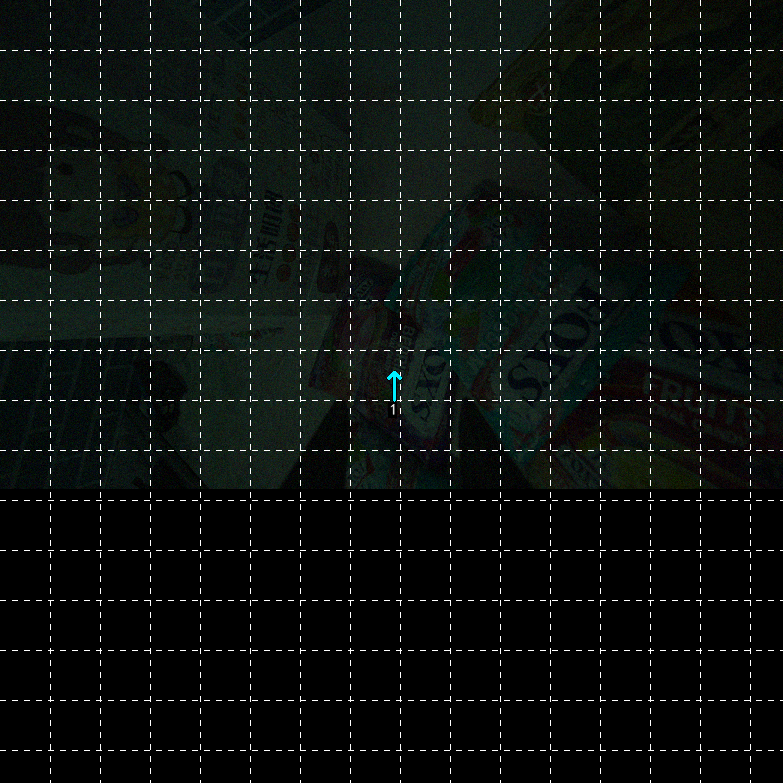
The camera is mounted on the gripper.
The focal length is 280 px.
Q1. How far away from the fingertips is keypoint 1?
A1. 5.9 inches

